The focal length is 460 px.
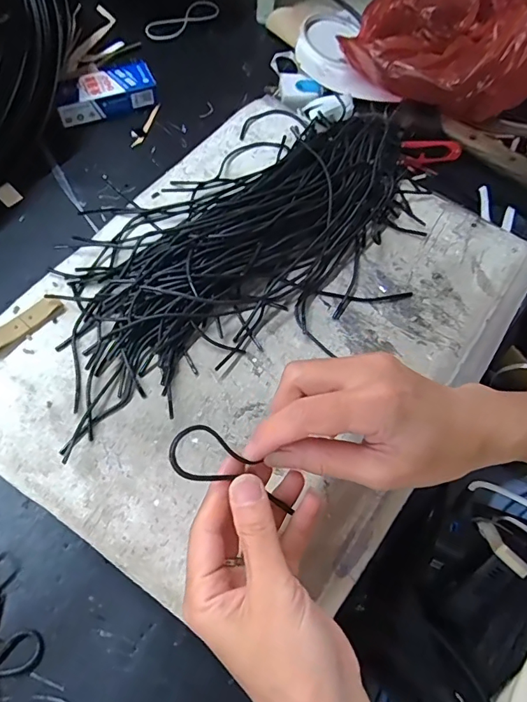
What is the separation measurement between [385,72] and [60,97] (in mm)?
320

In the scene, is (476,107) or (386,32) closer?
(476,107)

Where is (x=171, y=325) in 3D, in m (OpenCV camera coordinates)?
(-0.068, -0.018, 0.332)

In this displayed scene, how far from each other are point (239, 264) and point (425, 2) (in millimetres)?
408

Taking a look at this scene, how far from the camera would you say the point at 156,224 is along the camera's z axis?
0.388m

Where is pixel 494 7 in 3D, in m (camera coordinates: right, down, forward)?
(0.248, -0.370, 0.516)

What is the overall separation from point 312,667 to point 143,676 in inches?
5.09

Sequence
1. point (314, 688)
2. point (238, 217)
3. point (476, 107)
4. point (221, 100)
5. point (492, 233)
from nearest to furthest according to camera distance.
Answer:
point (314, 688)
point (238, 217)
point (492, 233)
point (476, 107)
point (221, 100)

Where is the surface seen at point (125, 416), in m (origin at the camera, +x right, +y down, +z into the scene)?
(-0.095, 0.045, 0.313)

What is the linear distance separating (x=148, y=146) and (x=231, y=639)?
1.448 feet

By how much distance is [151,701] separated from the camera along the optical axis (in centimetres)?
26.0

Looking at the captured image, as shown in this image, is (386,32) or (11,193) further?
(386,32)

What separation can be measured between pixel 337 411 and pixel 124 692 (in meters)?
0.210

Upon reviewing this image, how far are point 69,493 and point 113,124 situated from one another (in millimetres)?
382

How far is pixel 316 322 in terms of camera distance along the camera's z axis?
36.0cm

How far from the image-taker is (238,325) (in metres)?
0.353

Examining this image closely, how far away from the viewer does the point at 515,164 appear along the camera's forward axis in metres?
0.464

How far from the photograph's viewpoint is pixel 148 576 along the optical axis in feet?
0.886

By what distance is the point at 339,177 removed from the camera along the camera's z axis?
1.263 feet

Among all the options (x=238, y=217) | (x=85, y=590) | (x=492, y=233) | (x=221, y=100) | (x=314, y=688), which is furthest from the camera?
(x=221, y=100)

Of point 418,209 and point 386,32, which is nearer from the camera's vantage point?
point 418,209

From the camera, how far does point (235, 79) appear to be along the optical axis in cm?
52.8

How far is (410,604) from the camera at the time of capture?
346 millimetres
